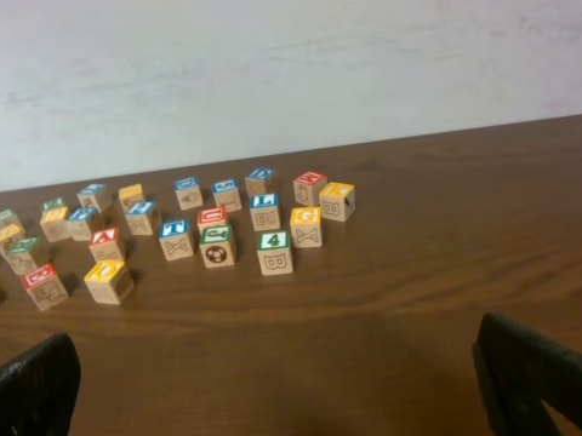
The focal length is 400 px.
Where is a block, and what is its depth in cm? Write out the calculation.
Position in the image: (275, 258)
Opposite edges: (272, 231), (276, 273)
Apparent size = sqrt((276 - 272)^2 + (273 - 231)^2) = 42 px
Physical size ≈ 4.0 cm
Distance = focal length * physical size / apparent size = 400 * 4.0 / 42 = 38.1 cm
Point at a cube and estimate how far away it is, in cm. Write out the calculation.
Position in the image: (337, 194)
Opposite edges: (337, 183), (337, 219)
Apparent size = 219 - 183 = 36 px
Physical size ≈ 4.0 cm
Distance = focal length * physical size / apparent size = 400 * 4.0 / 36 = 44.4 cm
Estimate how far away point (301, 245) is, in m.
0.405
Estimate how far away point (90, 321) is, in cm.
36.1
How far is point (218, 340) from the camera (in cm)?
31.9
